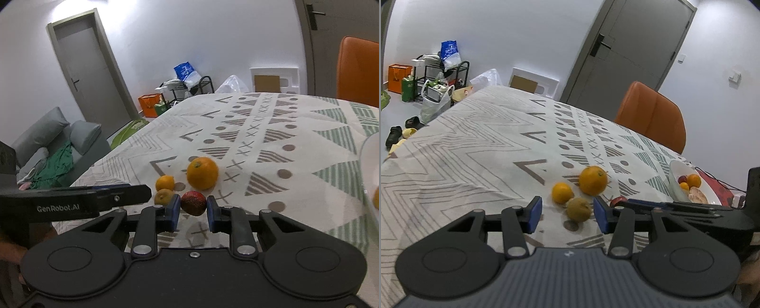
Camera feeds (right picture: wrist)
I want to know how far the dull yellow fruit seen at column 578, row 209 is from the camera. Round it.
18 cm
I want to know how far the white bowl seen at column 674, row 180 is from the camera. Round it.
30 cm
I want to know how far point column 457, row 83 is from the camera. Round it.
134 cm
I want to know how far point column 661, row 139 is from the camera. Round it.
83 cm
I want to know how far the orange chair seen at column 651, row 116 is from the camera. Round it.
79 cm
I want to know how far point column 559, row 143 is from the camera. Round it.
30 cm
